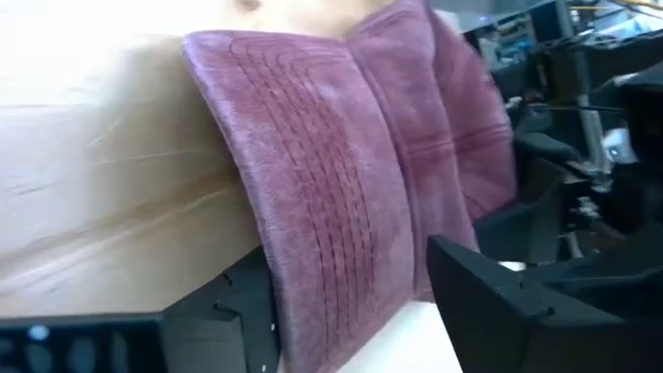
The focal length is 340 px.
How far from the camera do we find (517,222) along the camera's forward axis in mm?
166

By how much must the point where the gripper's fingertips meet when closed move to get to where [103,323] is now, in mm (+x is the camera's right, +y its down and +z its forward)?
(-34, -5, -75)

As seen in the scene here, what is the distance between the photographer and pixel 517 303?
6.5cm

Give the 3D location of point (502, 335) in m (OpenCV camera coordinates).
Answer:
(0.035, 0.030, 0.068)

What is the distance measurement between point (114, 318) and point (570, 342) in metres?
0.063

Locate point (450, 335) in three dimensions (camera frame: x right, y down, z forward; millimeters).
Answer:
(32, 40, 91)

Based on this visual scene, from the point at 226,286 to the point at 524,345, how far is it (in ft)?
0.193

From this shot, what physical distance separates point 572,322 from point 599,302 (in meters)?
0.080

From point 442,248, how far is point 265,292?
51mm

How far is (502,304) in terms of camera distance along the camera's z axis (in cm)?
6.8

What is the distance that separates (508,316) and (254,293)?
0.167 ft

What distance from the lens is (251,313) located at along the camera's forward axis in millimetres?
65

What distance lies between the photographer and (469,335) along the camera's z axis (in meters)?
0.081

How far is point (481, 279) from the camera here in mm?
76

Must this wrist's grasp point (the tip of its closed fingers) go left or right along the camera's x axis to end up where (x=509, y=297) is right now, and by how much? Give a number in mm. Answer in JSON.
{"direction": "right", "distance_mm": 25}

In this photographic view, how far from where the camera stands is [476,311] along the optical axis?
7.8 cm

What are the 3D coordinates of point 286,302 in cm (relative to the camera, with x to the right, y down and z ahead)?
(-1.3, 2.9, 8.7)

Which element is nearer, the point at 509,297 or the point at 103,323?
the point at 103,323

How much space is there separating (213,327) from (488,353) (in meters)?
0.059

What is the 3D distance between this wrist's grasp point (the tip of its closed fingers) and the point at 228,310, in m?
0.058

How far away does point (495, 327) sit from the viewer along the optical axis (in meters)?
0.071

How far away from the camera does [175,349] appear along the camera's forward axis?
0.038 meters
